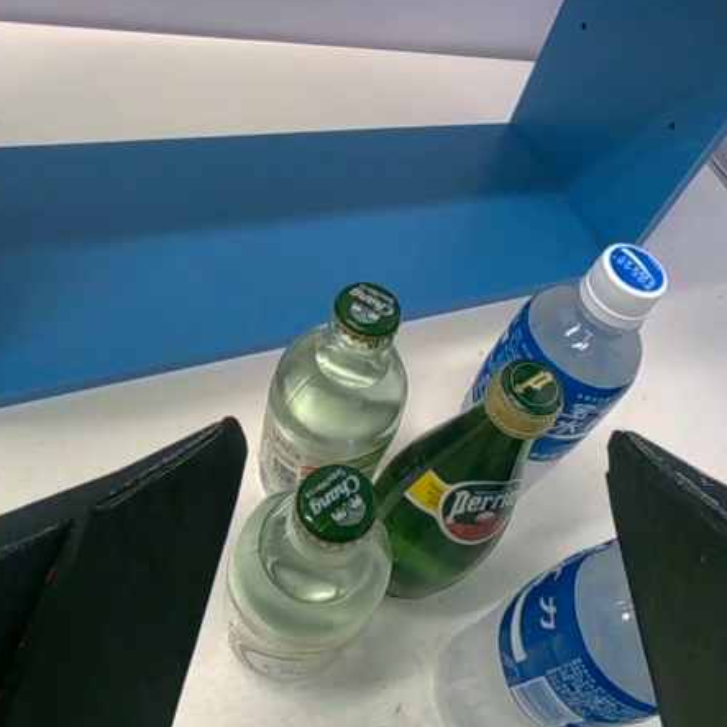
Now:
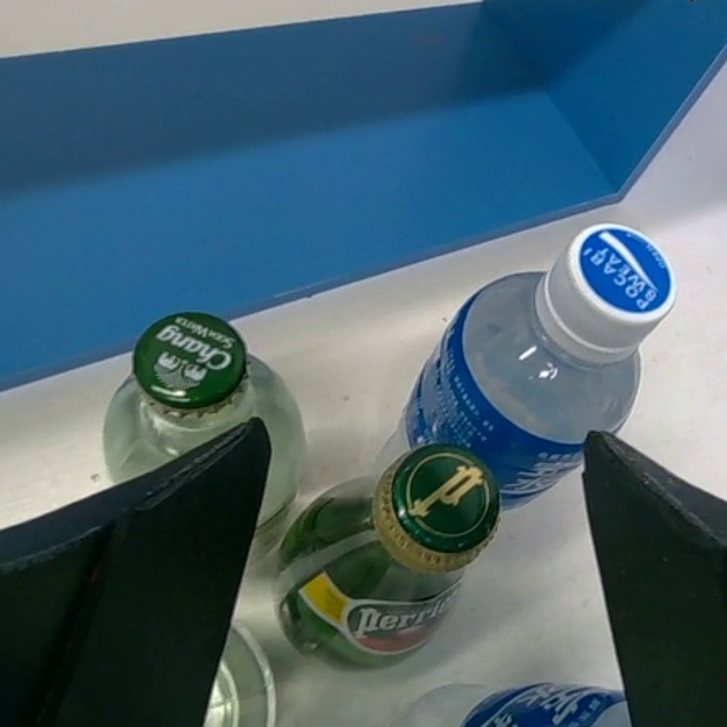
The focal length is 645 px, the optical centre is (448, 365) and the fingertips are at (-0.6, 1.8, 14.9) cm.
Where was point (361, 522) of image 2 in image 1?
[467, 425]
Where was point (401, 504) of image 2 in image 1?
[508, 386]
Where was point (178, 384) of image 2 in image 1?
[364, 321]
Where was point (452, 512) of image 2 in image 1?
[537, 393]
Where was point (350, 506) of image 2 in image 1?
[451, 425]
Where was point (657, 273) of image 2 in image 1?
[655, 271]
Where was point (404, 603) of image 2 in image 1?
[490, 482]
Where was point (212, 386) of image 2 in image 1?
[383, 324]
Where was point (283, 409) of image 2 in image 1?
[401, 372]
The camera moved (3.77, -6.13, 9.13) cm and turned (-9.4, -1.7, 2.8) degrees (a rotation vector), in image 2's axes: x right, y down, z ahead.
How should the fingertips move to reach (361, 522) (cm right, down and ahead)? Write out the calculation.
Match in image 1: (467, 425)
Lens distortion: small
Without the rotation = (467, 425) rotated by (9.4, 1.7, -2.8) degrees = (486, 318)
Shift in y = 318 − 522 = -204 px
Pixels from centre = 318 − 365 = -47 px
Depth = (focal length × move down − pixels from centre × move ahead) ÷ shift = (645 × (-6.13) − (-47) × 9.13) ÷ (-204) = (-3953.85 − (-429.11)) ÷ (-204) = -3524.74 ÷ (-204) = 17.3 cm
Right of the camera = (x − centre x) × depth ÷ focal length = (361 − 448) × 17.3 ÷ 645 = -2.3 cm
Down from the camera = (y − centre y) × depth ÷ focal length = (522 − 365) × 17.3 ÷ 645 = 4.2 cm
From the fingertips = (right, down, depth) − fingertips = (-2.3, 4.2, 17.3) − (-0.6, 1.8, 14.9) = (-1.7, 2.4, 2.4) cm
Between the fingers? no
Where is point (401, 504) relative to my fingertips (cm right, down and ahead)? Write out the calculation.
Match in image 1: (508, 386)
Lens distortion: small
Without the rotation = (508, 386) rotated by (9.4, 1.7, -2.8) degrees = (526, 276)
Shift in y = 276 − 504 = -228 px
Pixels from centre = 276 − 365 = -89 px
Depth = (focal length × move down − pixels from centre × move ahead) ÷ shift = (645 × (-6.13) − (-89) × 9.13) ÷ (-228) = (-3953.85 − (-812.57)) ÷ (-228) = -3141.28 ÷ (-228) = 13.8 cm
Right of the camera = (x − centre x) × depth ÷ focal length = (401 − 448) × 13.8 ÷ 645 = -1.0 cm
Down from the camera = (y − centre y) × depth ÷ focal length = (504 − 365) × 13.8 ÷ 645 = 3.0 cm
From the fingertips = (right, down, depth) − fingertips = (-1.0, 3.0, 13.8) − (-0.6, 1.8, 14.9) = (-0.4, 1.2, -1.1) cm
Between the fingers? yes
